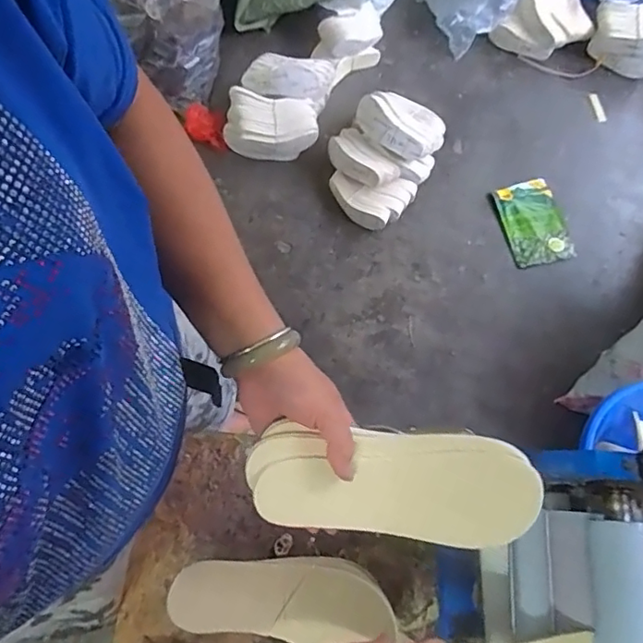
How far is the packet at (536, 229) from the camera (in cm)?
158.7
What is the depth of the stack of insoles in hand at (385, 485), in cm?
44.6
